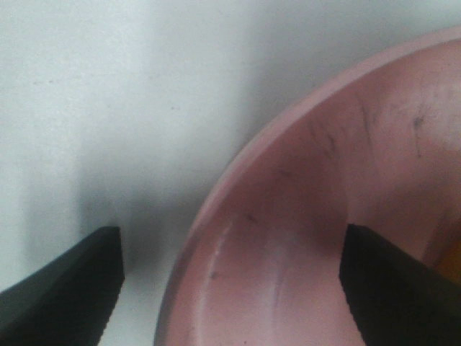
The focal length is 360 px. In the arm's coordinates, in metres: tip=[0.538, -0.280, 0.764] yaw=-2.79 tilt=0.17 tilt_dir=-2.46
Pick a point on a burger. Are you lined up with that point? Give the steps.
Burger: pixel (451, 257)
Where the gripper would land: (231, 252)
Offset right in the image ≈ 0.077 m
Offset up in the image ≈ -0.004 m
Image right, in the arm's axes = (cos(yaw), sin(yaw)) = (cos(-2.79), sin(-2.79)) = (-0.939, -0.344)
Image up, in the arm's axes = (-sin(yaw), cos(yaw)) = (0.344, -0.939)
Move = offset right · image right + offset up · image up = 0.077 · (-0.939, -0.344) + (-0.004) · (0.344, -0.939) = (-0.074, -0.023) m
Goal = tip + move = (0.538, -0.280) + (-0.074, -0.023) = (0.464, -0.303) m
Distance to move = √((-0.074)² + (-0.023)²) = 0.077 m
Lined up (within 0.02 m)? 0.077 ≥ 0.02, so no
